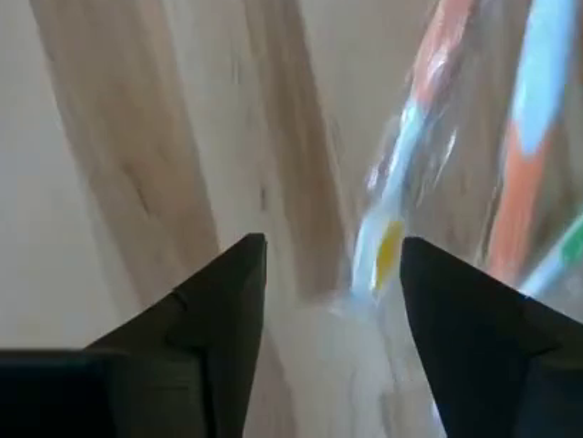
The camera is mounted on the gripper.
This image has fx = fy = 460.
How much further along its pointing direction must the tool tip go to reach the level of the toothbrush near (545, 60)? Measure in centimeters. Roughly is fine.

Still 6 cm.

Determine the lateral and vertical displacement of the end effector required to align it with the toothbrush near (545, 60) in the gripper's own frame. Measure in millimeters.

Go 73 mm to the right and 42 mm up.

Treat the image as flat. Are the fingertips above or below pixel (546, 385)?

The fingertips appear above pixel (546, 385) in the image.

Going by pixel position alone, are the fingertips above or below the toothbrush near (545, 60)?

The fingertips appear below the toothbrush near (545, 60) in the picture.

